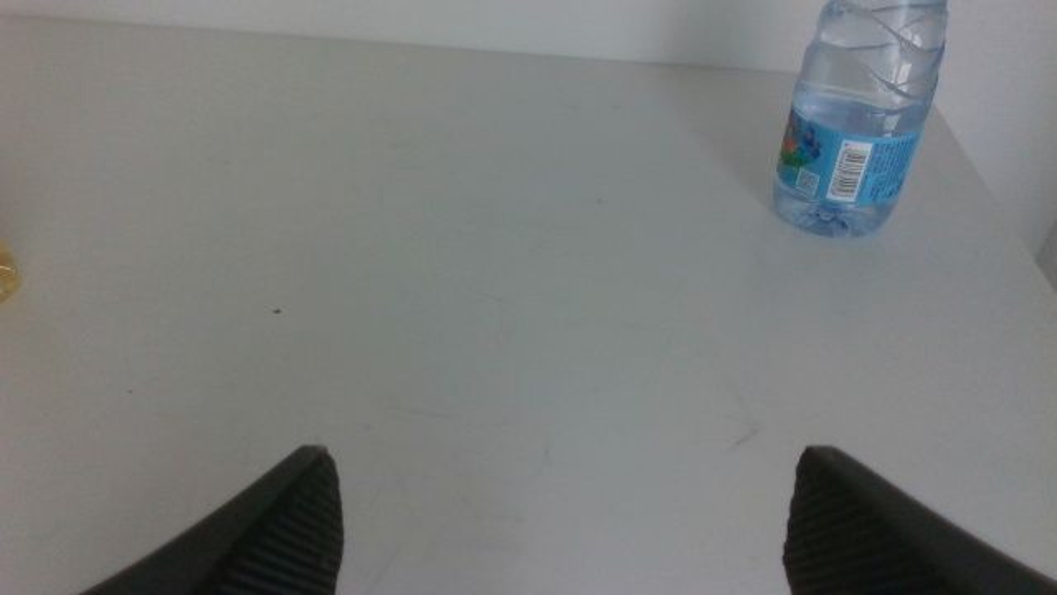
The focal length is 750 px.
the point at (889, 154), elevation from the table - 5.4 cm
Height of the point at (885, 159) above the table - 5.2 cm
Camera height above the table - 22.4 cm
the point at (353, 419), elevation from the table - 0.0 cm
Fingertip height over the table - 12.6 cm
